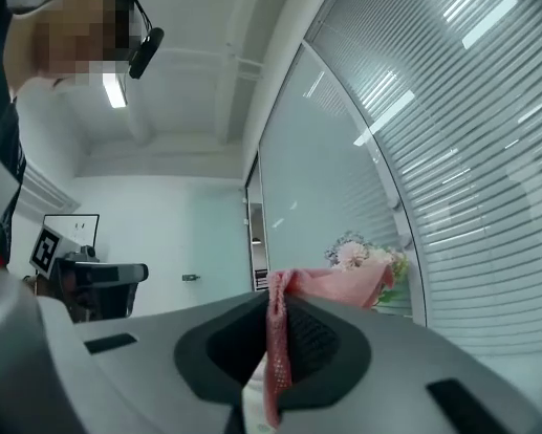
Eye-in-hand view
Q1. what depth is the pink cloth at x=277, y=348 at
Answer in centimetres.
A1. About 8.7cm

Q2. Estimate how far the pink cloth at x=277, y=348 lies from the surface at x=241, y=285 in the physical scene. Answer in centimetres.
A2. About 214.0cm

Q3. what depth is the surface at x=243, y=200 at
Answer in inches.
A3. About 94.0in

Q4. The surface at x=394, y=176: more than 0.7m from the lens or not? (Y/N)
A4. N

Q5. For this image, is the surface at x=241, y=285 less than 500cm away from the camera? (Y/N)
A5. Y

